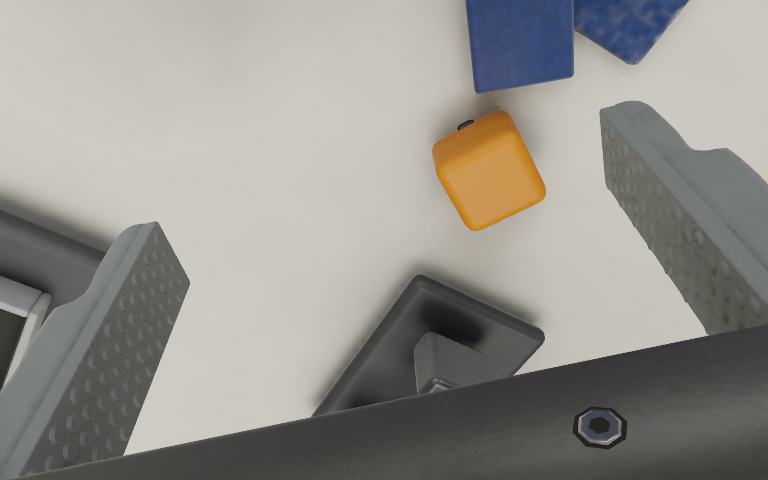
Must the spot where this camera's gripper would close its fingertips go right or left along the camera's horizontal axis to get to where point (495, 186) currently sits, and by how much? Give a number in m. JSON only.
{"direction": "right", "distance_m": 0.035}

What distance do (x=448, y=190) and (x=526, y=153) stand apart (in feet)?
0.084

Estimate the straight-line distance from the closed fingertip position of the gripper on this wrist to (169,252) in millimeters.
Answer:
53

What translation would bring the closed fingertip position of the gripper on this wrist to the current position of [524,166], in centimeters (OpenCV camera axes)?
(4.3, -1.3, 3.8)

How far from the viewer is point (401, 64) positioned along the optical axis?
0.638 feet

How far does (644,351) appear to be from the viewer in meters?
0.064

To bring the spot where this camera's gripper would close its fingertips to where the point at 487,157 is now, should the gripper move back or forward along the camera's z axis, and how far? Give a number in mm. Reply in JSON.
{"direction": "forward", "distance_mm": 35}

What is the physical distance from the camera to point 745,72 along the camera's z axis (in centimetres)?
19.9

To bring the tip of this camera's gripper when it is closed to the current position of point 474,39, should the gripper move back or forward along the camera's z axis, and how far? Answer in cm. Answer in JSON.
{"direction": "forward", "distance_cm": 2.9}

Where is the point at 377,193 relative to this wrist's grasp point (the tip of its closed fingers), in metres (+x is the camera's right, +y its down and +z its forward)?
(-0.001, -0.007, 0.066)

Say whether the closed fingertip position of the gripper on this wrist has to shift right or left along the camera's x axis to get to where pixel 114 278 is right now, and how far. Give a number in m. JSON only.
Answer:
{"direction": "left", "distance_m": 0.056}

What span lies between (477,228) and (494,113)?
37 mm

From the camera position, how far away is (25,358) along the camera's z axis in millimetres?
117

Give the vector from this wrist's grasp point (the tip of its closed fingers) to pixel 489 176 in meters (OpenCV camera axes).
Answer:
(0.033, -0.010, 0.039)

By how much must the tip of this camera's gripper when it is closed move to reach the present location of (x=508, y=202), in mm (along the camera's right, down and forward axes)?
(40, -2, 44)

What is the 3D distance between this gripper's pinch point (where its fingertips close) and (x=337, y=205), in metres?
0.070

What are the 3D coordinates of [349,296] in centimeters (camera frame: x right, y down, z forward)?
(-1.3, 2.2, 24.2)

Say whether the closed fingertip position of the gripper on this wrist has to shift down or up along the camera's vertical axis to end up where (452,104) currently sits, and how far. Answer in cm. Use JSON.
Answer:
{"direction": "up", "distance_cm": 3.4}

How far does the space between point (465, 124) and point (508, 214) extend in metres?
0.032

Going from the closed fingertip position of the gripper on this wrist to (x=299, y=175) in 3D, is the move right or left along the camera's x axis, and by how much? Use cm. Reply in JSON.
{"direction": "left", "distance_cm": 2.8}
